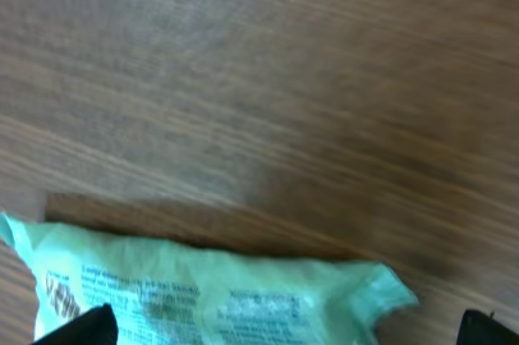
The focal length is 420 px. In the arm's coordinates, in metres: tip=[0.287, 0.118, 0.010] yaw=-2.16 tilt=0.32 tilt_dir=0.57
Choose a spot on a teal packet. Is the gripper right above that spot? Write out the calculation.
Teal packet: pixel (246, 329)
Going straight down, the gripper lands at: (299, 299)
Offset right in the image ~ -0.014 m
Offset up in the image ~ -0.011 m
Image right, in the arm's axes = (cos(yaw), sin(yaw)) = (cos(-2.16), sin(-2.16)) = (-0.556, -0.831)
Image up, in the arm's axes = (-sin(yaw), cos(yaw)) = (0.831, -0.556)
Move = offset right * image right + offset up * image up = -0.014 * (-0.556, -0.831) + (-0.011) * (0.831, -0.556) = (-0.001, 0.018) m
New position = tip + move = (0.287, 0.118) + (-0.001, 0.018) = (0.286, 0.136) m
Length of the move = sqrt((-0.001)**2 + 0.018**2) = 0.018 m
Lined up (within 0.02 m)? 0.018 < 0.02, so yes
